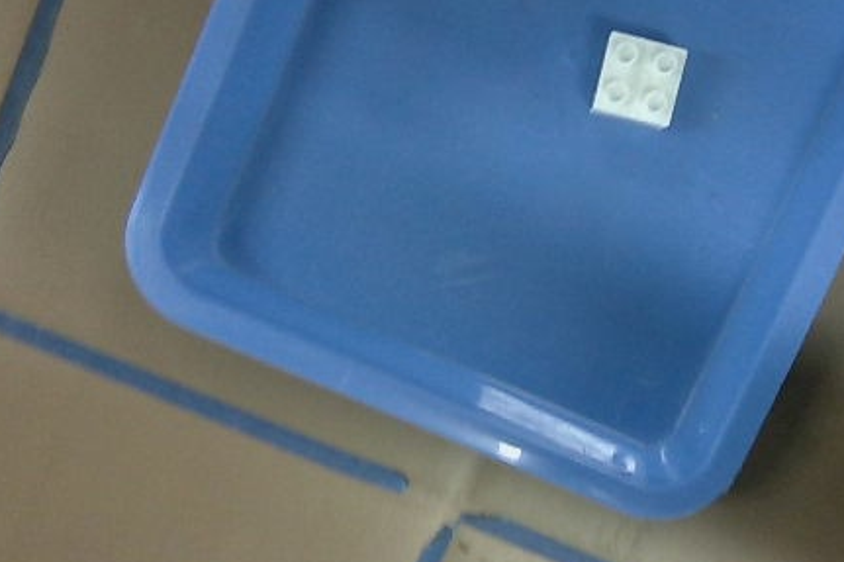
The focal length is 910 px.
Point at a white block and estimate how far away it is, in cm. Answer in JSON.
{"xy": [639, 81], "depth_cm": 36.6}
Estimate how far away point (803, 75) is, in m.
0.39
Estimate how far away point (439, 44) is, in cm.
38.3
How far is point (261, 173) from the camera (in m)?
0.39
